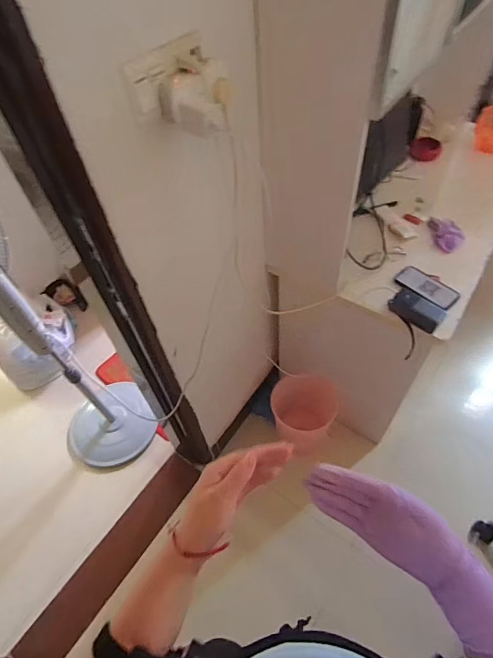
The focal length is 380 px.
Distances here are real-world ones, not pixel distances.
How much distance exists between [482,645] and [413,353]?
2.466 ft

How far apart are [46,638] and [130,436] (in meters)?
0.717

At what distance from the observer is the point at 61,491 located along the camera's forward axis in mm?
1610

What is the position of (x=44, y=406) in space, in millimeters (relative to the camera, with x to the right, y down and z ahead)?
(-968, 371, 1811)

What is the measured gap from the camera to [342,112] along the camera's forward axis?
0.757 metres

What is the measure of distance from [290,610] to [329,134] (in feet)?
5.016

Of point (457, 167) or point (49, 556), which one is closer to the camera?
point (49, 556)

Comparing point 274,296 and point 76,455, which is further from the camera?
point 76,455

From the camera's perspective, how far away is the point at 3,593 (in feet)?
4.645

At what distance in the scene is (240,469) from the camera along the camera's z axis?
38.9cm

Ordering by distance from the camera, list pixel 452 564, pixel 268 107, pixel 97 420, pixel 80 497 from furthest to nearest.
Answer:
pixel 97 420 → pixel 80 497 → pixel 268 107 → pixel 452 564

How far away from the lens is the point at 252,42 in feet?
2.440

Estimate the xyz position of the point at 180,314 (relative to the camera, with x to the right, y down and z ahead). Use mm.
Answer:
(-167, -37, 951)

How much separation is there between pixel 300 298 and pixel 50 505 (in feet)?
4.420

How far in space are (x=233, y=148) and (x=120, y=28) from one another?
0.269 metres

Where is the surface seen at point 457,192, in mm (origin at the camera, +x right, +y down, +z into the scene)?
(932, -601, 1671)

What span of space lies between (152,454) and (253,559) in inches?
22.79

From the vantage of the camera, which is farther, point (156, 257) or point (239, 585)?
point (239, 585)

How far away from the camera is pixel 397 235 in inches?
48.88

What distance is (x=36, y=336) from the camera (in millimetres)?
1175

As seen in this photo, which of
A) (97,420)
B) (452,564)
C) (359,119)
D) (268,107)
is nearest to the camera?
(452,564)

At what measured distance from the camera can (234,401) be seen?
1534mm

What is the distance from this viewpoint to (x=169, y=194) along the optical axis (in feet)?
2.452
